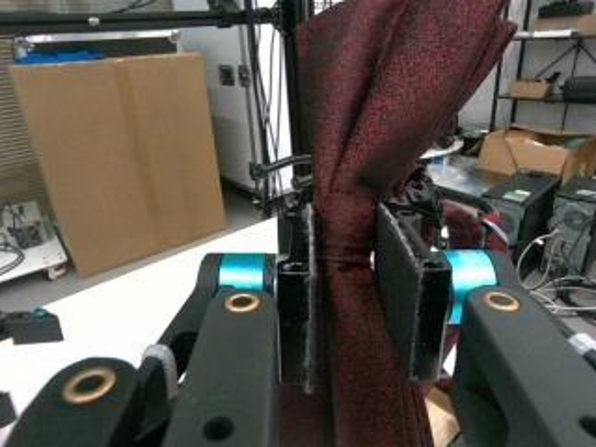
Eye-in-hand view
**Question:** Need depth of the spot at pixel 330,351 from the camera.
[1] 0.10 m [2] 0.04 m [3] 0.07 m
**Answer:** 1

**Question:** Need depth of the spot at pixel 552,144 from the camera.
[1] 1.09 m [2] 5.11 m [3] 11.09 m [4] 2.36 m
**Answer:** 4

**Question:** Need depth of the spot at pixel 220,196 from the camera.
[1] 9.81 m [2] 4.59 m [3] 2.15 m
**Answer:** 3

